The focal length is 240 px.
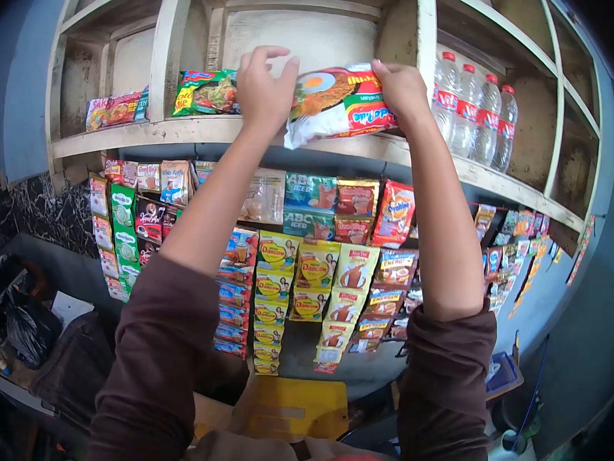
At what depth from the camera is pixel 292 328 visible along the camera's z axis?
994 millimetres

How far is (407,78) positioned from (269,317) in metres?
0.628

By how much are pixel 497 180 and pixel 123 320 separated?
595mm

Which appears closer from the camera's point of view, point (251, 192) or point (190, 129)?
point (190, 129)

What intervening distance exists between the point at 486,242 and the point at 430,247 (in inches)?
21.11

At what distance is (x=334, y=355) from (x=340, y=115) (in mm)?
733

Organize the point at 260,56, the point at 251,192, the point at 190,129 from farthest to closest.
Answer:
the point at 251,192 → the point at 190,129 → the point at 260,56

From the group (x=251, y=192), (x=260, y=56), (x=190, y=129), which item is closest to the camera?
(x=260, y=56)

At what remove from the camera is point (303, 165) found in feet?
2.057

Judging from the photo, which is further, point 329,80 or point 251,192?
point 251,192

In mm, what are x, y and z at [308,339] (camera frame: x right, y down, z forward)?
(15, 500, 1013)

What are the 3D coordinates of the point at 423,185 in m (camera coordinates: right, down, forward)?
(0.116, -0.045, 0.213)

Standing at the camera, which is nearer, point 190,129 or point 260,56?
point 260,56

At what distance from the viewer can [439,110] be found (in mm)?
385

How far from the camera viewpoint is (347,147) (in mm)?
320

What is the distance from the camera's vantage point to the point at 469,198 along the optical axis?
62.4 centimetres

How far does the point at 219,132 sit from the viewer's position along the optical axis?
0.305 metres

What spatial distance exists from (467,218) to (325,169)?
48.1 cm

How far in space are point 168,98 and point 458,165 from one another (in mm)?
474

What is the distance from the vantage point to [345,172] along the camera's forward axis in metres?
0.638

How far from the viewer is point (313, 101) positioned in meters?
0.247

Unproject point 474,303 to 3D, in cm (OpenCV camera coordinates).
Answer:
(17.1, 7.1, 18.6)

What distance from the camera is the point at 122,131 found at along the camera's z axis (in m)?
0.288
